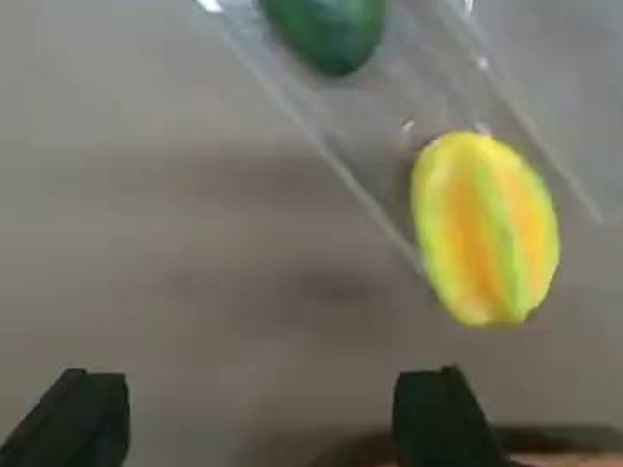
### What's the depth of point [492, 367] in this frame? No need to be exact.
about 44 cm

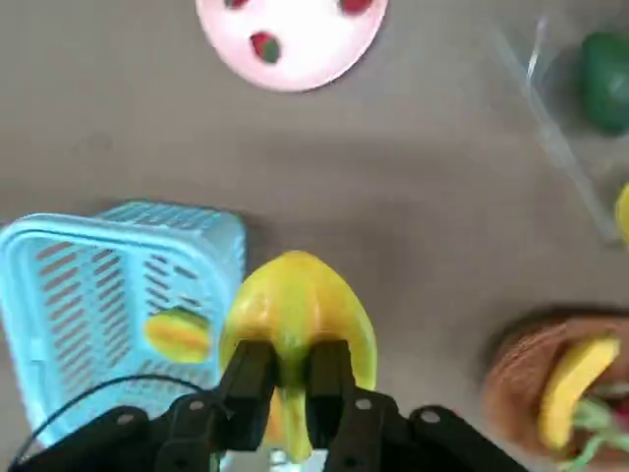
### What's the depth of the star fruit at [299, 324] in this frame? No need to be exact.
about 15 cm

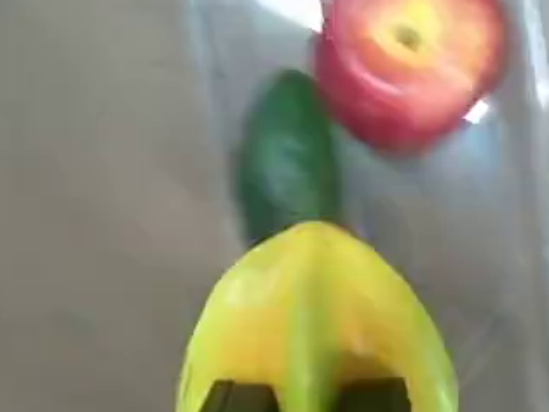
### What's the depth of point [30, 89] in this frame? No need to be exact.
about 44 cm

